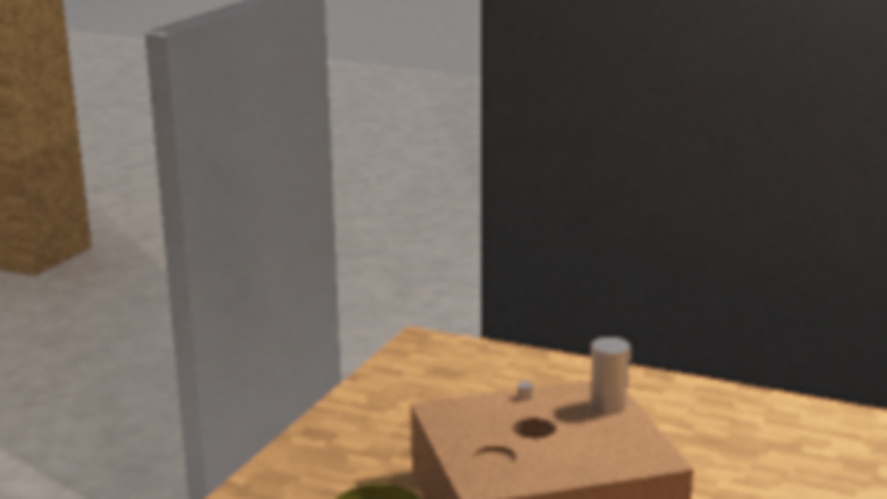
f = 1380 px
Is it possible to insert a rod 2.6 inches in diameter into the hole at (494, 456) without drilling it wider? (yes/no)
no
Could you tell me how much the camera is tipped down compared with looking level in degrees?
21 degrees
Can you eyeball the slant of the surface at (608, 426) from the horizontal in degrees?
1 degree
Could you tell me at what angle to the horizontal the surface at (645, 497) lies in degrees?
90 degrees
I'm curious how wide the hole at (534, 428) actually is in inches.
1.5 inches
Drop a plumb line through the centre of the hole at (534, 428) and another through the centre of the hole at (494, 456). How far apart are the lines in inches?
2.3 inches
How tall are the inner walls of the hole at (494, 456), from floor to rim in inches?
0.2 inches
